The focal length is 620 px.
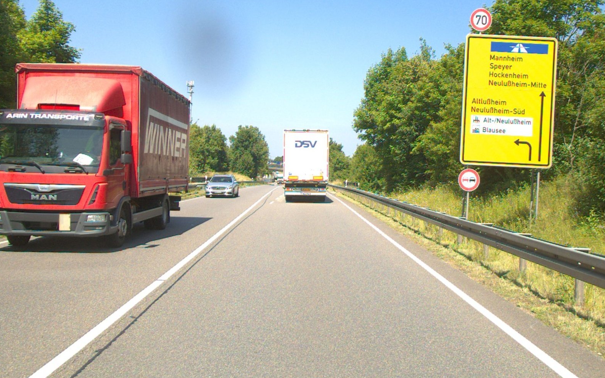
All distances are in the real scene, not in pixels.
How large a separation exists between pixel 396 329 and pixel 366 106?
152ft

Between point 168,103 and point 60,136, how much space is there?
310 cm

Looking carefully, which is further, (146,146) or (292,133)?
(292,133)

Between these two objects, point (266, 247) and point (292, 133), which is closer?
point (266, 247)

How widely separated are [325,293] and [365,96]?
4573 cm

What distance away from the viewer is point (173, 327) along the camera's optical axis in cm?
627

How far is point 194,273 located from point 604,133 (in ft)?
36.3

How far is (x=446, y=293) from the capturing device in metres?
8.25

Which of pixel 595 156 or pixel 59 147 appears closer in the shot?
pixel 59 147

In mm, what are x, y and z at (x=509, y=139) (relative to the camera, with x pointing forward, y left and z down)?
(16824, -5678, -1290)

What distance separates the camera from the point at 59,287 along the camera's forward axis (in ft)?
27.2

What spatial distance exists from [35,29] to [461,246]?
22290 mm

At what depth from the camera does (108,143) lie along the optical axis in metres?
13.7

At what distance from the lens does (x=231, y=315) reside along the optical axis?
6800 mm

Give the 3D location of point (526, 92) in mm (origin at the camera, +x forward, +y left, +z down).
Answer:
(16753, -6156, -2533)

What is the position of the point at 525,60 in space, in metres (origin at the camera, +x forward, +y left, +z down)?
(16.75, -6.13, -3.37)

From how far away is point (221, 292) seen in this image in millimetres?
8107

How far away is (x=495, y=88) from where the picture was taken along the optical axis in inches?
662

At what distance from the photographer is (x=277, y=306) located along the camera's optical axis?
723 cm

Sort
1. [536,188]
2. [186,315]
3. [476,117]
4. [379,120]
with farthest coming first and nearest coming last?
[379,120]
[536,188]
[476,117]
[186,315]

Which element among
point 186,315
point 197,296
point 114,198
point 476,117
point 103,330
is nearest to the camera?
point 103,330

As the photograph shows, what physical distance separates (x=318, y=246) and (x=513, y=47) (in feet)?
26.4

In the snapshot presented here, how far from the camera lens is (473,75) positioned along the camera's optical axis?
16801 millimetres
